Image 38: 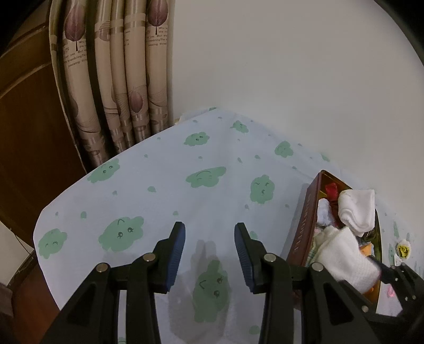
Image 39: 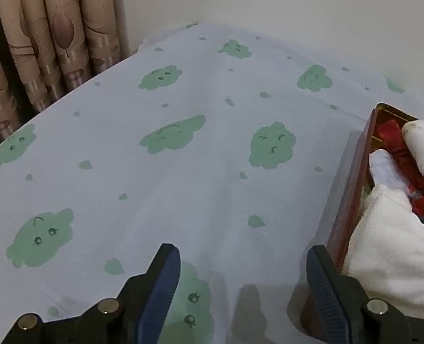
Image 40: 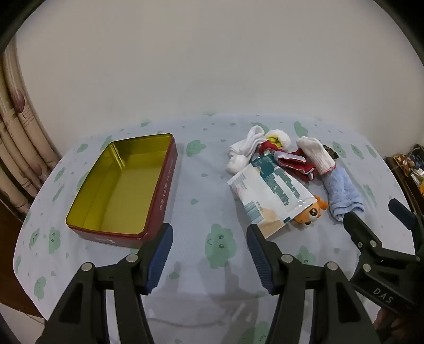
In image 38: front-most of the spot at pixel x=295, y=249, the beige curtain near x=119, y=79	The spot at pixel x=295, y=249.
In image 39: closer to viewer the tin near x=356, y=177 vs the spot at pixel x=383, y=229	The spot at pixel x=383, y=229.
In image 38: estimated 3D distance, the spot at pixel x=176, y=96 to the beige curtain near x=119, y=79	10 in.
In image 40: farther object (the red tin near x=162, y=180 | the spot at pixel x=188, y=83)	The spot at pixel x=188, y=83.
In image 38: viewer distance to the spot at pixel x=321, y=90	11 in.
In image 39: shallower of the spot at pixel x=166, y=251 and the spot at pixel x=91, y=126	The spot at pixel x=166, y=251.
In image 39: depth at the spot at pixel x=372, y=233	5 in.
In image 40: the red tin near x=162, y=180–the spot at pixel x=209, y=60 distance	13 in.
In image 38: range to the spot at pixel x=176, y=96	23 in.
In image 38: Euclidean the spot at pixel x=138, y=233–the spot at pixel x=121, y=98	20 in.
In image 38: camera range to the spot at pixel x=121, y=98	18 in.
